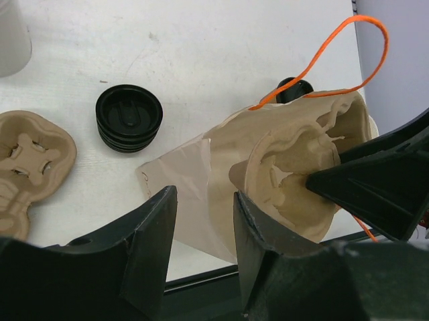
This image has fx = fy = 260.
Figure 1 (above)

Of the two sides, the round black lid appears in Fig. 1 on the left.
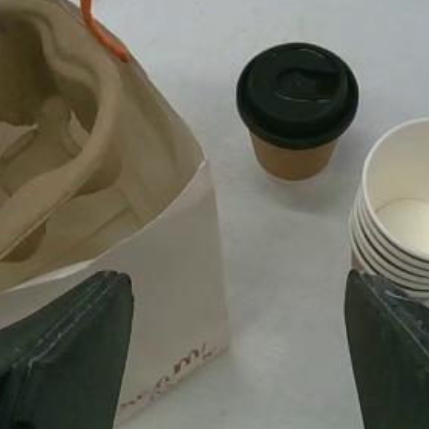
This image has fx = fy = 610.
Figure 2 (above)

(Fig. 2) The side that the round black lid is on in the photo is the right.
